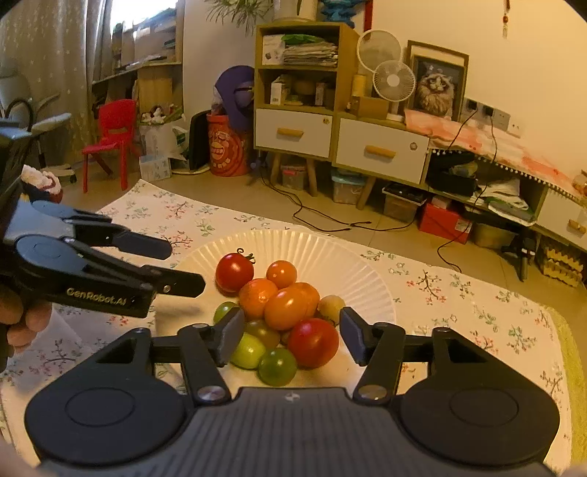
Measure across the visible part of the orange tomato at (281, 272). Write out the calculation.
Real size ~ 2.8 cm
Endpoints: (271, 263), (293, 283)
Size in the image = sqrt((293 - 271)**2 + (283 - 263)**2) = 30 px
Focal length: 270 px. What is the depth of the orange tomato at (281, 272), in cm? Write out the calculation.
Depth = focal length * real size / size in the image = 270 * 2.8 / 30 = 25.2 cm
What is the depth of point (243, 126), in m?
1.248
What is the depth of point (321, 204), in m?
1.198
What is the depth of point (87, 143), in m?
1.656
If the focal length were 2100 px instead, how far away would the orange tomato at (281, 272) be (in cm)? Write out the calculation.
Depth = focal length * real size / size in the image = 2100 * 2.8 / 30 = 196.0 cm
